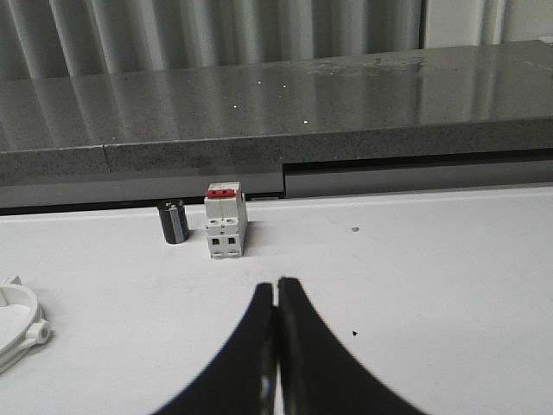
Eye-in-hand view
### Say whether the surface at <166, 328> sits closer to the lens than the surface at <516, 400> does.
Nope

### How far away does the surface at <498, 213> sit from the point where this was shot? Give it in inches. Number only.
20

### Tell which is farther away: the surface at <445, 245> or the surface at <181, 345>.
surface at <445, 245>

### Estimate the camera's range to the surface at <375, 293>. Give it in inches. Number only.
16

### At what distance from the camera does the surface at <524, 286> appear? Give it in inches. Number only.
15

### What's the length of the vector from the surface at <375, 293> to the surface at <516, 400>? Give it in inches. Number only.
5

